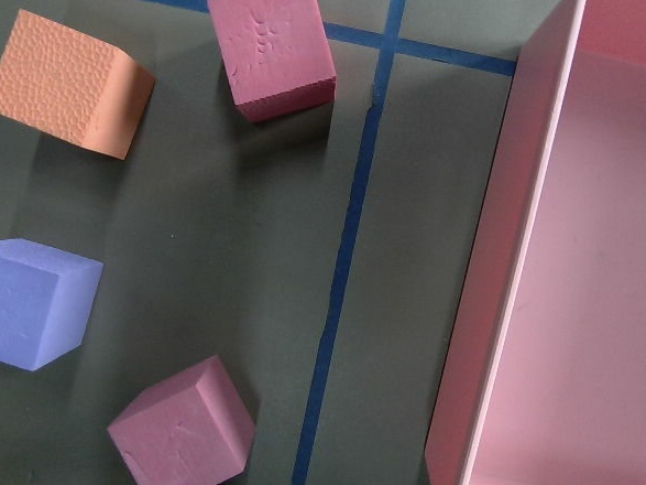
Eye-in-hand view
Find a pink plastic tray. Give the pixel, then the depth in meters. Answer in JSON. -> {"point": [593, 304], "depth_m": 0.35}
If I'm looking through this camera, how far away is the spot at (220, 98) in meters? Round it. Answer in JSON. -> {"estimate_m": 0.34}
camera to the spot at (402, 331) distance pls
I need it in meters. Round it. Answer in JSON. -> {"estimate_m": 0.35}
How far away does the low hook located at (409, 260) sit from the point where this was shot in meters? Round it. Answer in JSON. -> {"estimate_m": null}
